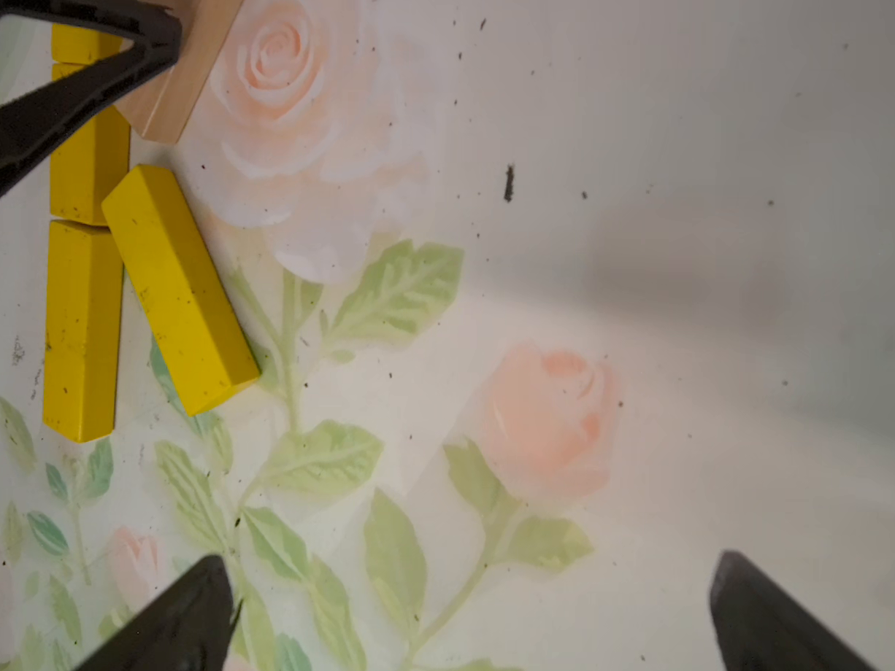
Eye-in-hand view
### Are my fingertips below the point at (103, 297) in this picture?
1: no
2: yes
2: yes

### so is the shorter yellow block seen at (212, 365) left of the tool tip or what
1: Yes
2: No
1: Yes

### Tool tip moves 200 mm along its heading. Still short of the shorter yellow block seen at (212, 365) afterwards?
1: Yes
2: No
2: No

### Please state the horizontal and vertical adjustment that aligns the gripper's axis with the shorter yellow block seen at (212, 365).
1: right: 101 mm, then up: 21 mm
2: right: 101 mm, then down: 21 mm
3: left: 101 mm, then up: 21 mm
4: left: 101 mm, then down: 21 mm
4: left: 101 mm, then down: 21 mm

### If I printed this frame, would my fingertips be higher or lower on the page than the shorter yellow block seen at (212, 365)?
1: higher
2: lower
2: lower

